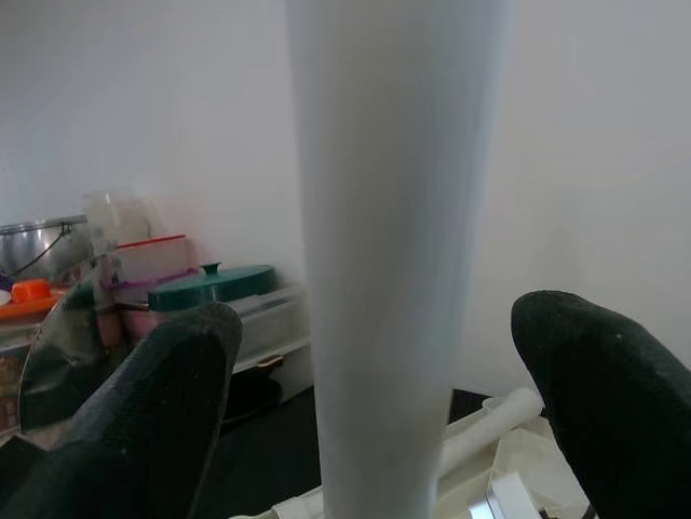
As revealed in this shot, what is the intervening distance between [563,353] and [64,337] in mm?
1128

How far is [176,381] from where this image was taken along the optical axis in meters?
0.069

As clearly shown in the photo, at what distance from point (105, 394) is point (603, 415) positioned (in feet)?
0.248

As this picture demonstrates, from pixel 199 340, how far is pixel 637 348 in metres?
0.071

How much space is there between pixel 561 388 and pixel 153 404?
6.8 centimetres

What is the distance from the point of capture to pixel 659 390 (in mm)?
63

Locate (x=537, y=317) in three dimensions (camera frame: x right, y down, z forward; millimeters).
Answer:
(37, 11, 89)

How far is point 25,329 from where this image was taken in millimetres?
924

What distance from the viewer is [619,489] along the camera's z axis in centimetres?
6.8

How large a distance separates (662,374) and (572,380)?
0.016 metres

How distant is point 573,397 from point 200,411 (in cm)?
6.4

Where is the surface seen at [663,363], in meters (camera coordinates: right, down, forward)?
(0.045, 0.015, 0.064)

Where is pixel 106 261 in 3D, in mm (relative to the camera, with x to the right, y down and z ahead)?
(-603, 2, 1084)

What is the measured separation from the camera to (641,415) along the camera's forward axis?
0.064 meters

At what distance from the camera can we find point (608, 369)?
0.070 metres

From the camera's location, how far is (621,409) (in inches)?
2.65

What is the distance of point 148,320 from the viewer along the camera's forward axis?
1067mm

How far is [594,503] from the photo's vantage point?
0.244 feet
